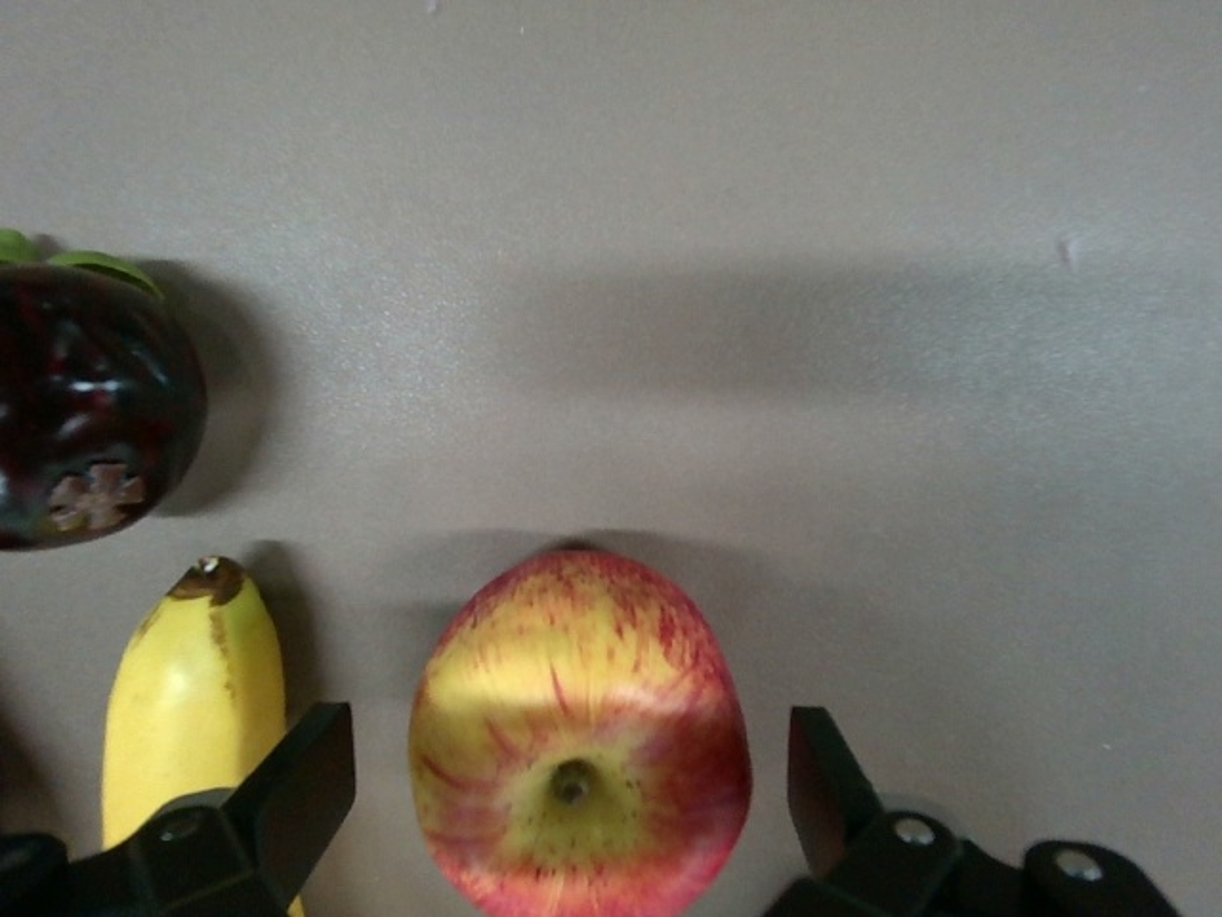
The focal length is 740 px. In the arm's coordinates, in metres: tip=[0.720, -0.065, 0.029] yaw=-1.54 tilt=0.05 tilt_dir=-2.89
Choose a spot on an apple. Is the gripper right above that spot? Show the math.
Apple: pixel (577, 751)
Going straight down, the gripper lands at: (570, 746)
Gap right in the picture ~ 0.003 m
Gap up in the picture ~ 0.015 m
Picture right, in the arm's axes = (cos(yaw), sin(yaw)) = (cos(-1.54), sin(-1.54)) = (0.031, -1.000)
Picture up, in the arm's axes = (-sin(yaw), cos(yaw)) = (1.000, 0.031)
Move = gap right * picture right + gap up * picture up = 0.003 * (0.031, -1.000) + 0.015 * (1.000, 0.031) = (0.015, -0.003) m
Target = tip + move = (0.720, -0.065) + (0.015, -0.003) = (0.735, -0.068) m
Length of the move = sqrt(0.015**2 + (-0.003)**2) = 0.015 m
Lined up (within 0.02 m)? 0.015 < 0.02, so yes
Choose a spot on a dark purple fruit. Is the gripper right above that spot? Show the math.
Dark purple fruit: pixel (86, 405)
Going straight down, the gripper lands at: (570, 746)
Gap right in the picture ~ -0.090 m
Gap up in the picture ~ 0.078 m
Picture right, in the arm's axes = (cos(yaw), sin(yaw)) = (cos(-1.54), sin(-1.54)) = (0.031, -1.000)
Picture up, in the arm's axes = (-sin(yaw), cos(yaw)) = (1.000, 0.031)
Move = gap right * picture right + gap up * picture up = -0.090 * (0.031, -1.000) + 0.078 * (1.000, 0.031) = (0.075, 0.092) m
Target = tip + move = (0.720, -0.065) + (0.075, 0.092) = (0.795, 0.027) m
Length of the move = sqrt(0.075**2 + 0.092**2) = 0.119 m
Lined up (within 0.02 m)? 0.119 >= 0.02, so no
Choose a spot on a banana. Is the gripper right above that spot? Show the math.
Banana: pixel (193, 713)
Going straight down, the gripper lands at: (570, 746)
Gap right in the picture ~ -0.084 m
Gap up in the picture ~ 0.008 m
Picture right, in the arm's axes = (cos(yaw), sin(yaw)) = (cos(-1.54), sin(-1.54)) = (0.031, -1.000)
Picture up, in the arm's axes = (-sin(yaw), cos(yaw)) = (1.000, 0.031)
Move = gap right * picture right + gap up * picture up = -0.084 * (0.031, -1.000) + 0.008 * (1.000, 0.031) = (0.005, 0.084) m
Target = tip + move = (0.720, -0.065) + (0.005, 0.084) = (0.725, 0.019) m
Length of the move = sqrt(0.005**2 + 0.084**2) = 0.084 m
Lined up (within 0.02 m)? 0.084 >= 0.02, so no
